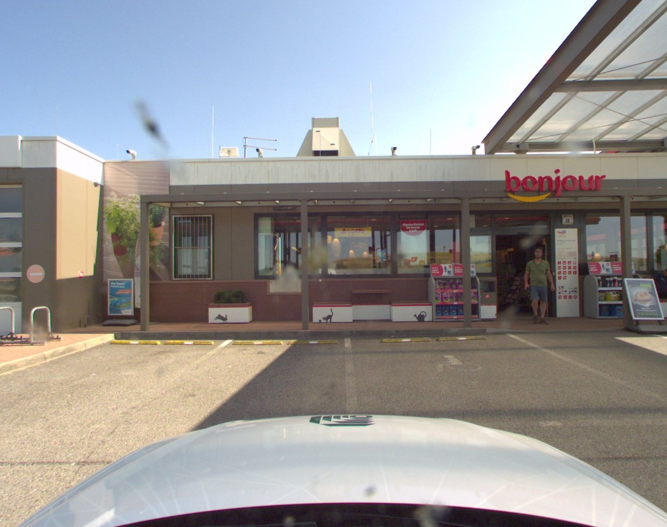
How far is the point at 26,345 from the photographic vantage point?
7.09 metres

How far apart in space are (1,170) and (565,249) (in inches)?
548

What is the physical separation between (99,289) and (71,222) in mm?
1925

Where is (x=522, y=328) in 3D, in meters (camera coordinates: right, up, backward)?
(4.29, -1.47, -8.68)

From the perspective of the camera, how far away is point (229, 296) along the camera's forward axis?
1001 cm

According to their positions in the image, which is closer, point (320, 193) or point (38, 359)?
point (38, 359)

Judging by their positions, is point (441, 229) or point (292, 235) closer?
point (292, 235)

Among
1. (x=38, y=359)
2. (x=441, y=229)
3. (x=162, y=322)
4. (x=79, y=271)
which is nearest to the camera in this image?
(x=38, y=359)

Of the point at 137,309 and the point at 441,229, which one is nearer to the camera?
the point at 137,309

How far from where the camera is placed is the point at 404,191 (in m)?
8.78

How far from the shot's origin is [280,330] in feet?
28.2

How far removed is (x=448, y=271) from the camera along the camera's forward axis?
1000cm

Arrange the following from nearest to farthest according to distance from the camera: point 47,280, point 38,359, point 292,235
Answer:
point 38,359 < point 47,280 < point 292,235

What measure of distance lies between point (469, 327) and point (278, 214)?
18.3ft

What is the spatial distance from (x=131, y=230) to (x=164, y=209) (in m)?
1.06

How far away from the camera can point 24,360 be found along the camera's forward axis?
6.02 metres

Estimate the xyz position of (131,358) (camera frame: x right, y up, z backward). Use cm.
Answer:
(-352, -164, -673)

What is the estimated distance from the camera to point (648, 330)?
313 inches

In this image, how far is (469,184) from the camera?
10405 mm

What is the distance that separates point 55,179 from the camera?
8.77 meters

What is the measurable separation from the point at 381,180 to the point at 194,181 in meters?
5.08

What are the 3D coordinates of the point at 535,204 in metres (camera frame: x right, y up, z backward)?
(5.45, 1.56, -10.40)

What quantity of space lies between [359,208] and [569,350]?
5.90m
